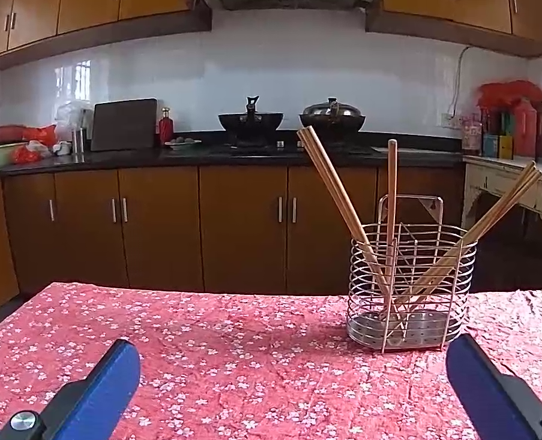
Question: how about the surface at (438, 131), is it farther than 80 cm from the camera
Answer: Yes.

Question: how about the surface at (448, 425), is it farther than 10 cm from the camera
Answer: Yes.

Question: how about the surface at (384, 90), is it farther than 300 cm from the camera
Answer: No.

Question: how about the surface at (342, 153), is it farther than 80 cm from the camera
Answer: Yes.

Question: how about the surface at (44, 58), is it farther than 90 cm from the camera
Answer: Yes.

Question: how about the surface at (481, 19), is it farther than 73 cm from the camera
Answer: Yes.

